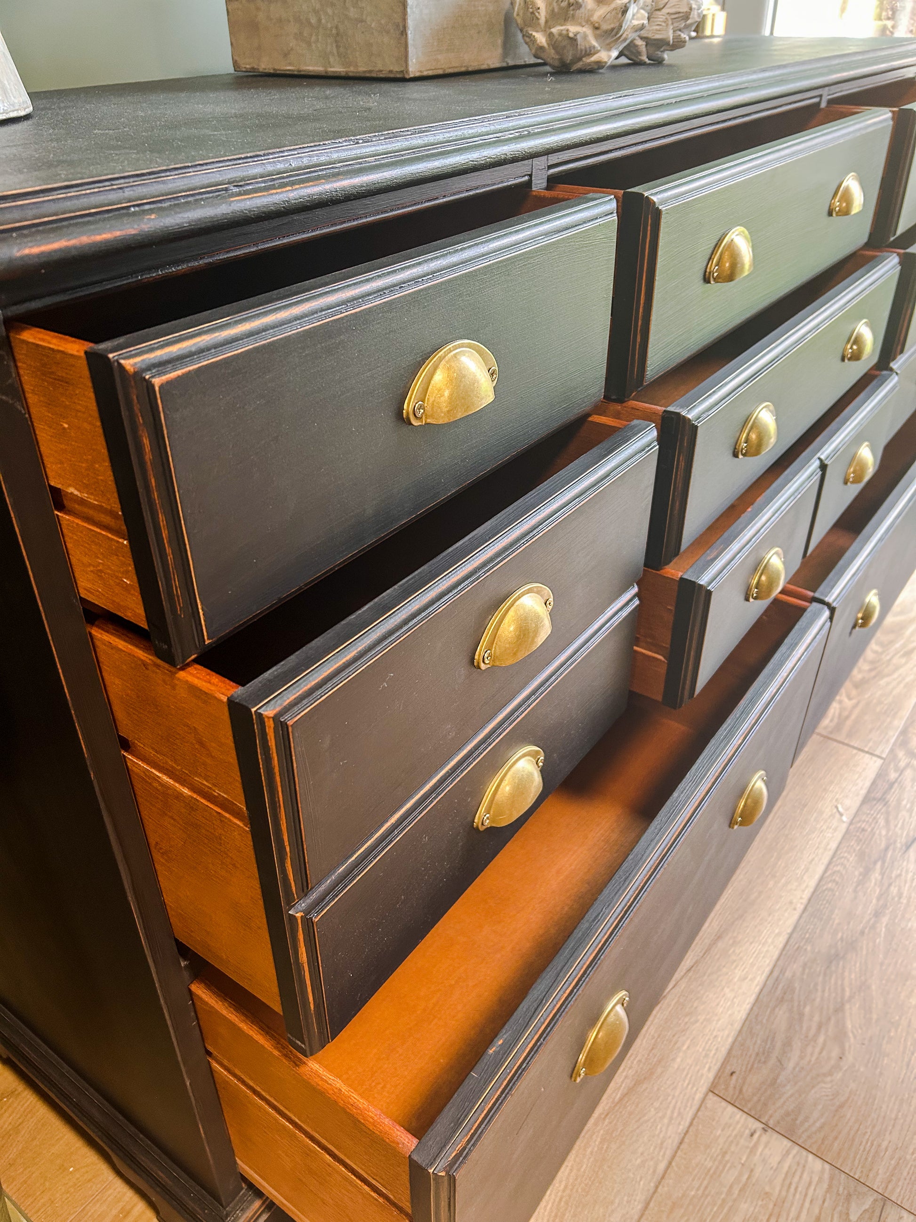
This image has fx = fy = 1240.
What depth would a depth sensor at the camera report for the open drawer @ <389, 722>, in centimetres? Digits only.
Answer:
76.0
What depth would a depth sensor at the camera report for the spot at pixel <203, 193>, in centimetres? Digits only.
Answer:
65.6
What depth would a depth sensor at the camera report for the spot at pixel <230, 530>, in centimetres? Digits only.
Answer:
67.1
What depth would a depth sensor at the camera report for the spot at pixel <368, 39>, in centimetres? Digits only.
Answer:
103.3
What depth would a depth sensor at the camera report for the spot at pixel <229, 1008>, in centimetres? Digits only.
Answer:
90.5
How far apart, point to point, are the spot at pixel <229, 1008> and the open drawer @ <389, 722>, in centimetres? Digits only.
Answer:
29.2
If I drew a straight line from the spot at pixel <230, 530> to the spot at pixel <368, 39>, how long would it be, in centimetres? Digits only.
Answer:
56.6
